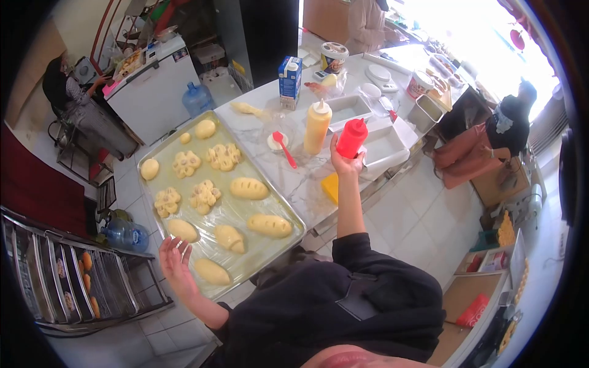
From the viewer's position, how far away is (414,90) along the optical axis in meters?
0.717

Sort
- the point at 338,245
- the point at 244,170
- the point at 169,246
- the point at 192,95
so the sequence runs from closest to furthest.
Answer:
the point at 169,246
the point at 338,245
the point at 244,170
the point at 192,95

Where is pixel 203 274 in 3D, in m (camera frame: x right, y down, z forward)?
(-0.247, 0.280, 0.465)

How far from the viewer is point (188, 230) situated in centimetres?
49.6

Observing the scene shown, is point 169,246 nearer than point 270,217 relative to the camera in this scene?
Yes

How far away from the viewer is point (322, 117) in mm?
461

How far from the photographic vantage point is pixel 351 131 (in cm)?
43.9

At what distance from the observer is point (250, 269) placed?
486mm

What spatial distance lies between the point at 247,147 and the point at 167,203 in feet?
1.083

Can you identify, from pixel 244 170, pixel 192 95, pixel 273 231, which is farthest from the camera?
pixel 192 95

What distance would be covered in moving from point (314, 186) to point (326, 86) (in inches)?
16.72

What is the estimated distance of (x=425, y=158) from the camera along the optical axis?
148.4 centimetres

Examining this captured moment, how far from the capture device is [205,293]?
0.449 meters

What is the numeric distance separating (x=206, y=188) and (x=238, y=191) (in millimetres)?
104

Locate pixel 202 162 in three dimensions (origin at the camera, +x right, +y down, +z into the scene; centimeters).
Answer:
(-29.3, -5.8, 60.2)

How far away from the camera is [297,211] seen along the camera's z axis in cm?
55.8

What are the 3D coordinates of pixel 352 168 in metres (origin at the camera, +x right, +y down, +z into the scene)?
(0.147, -0.023, 0.411)

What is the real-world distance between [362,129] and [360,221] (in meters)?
0.223

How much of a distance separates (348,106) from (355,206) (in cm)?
44.9

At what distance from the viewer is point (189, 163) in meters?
0.575

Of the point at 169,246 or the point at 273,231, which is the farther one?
the point at 273,231

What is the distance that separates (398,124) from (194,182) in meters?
0.741

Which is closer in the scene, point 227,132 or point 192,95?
point 227,132
